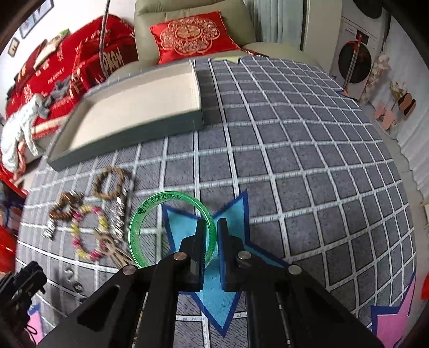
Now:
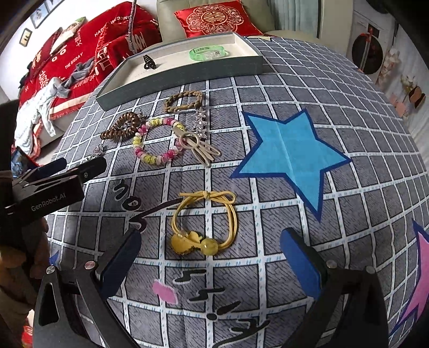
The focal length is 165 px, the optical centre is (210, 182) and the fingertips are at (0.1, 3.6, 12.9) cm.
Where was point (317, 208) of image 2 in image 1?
[223, 325]
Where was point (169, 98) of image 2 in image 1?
[101, 173]
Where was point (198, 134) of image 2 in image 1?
[115, 237]
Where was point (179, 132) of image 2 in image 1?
[98, 236]
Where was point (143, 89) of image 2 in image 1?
[84, 155]
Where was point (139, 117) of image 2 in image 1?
[75, 198]
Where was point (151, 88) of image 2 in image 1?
[89, 155]
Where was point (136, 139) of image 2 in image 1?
[73, 227]
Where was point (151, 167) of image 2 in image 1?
[86, 260]
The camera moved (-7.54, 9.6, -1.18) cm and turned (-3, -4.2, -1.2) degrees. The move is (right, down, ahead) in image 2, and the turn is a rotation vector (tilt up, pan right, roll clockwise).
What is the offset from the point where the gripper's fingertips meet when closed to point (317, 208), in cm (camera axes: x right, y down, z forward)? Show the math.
Same point in image 1: (223, 325)
Lens distortion: too large to triangulate
Estimated depth ≈ 11.9 cm
Right of the camera ≈ 9.2 cm
Down from the camera ≈ 2.2 cm
Offset = (right, down, depth) - fingertips = (9.2, 2.2, 11.9) - (0.1, 3.6, 12.9) = (9.1, -1.4, -1.0) cm
Would the fingertips close on that exact spot? no
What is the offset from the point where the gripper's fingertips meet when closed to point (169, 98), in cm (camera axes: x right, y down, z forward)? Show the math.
Same point in image 1: (101, 173)
Lens distortion: too large to triangulate
Estimated depth ≈ 20.3 cm
Right of the camera ≈ -5.7 cm
Down from the camera ≈ -11.7 cm
Offset = (right, down, depth) - fingertips = (-5.7, -11.7, 20.3) - (0.1, 3.6, 12.9) = (-5.8, -15.3, 7.4) cm
Would the fingertips close on that exact spot? no
